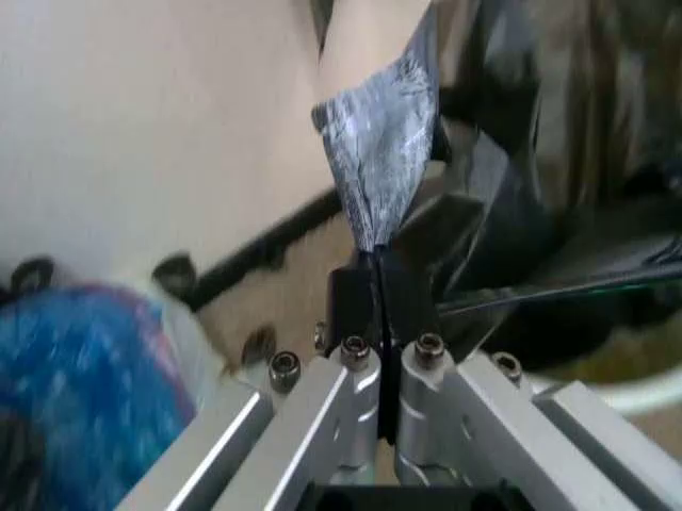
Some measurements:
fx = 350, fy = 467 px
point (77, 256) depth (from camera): 18.5 in.
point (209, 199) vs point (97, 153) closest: Point (97, 153).
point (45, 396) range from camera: 14.5 in.
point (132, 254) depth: 19.9 in.
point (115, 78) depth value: 14.8 in.
